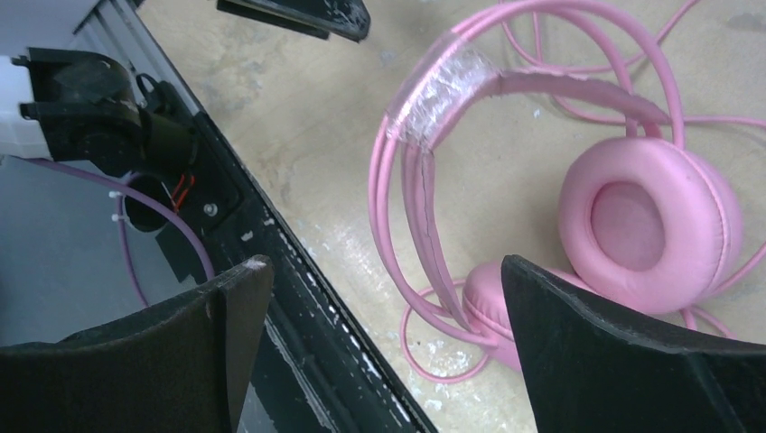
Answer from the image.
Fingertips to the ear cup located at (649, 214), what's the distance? about 15.1 centimetres
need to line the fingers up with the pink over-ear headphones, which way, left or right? right
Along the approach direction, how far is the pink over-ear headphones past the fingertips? about 6.0 centimetres
